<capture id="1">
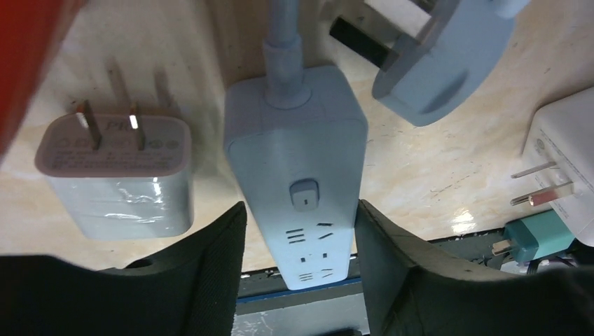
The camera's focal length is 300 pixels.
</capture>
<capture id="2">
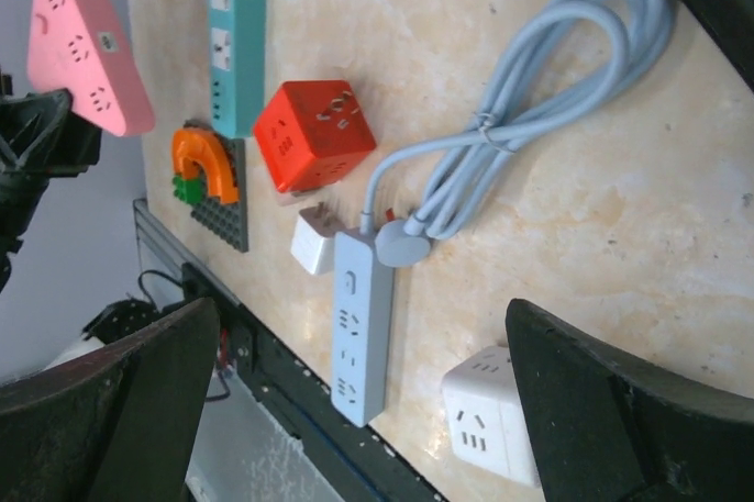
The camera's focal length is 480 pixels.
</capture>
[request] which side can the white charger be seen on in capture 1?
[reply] left
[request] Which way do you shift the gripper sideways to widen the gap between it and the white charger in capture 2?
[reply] left
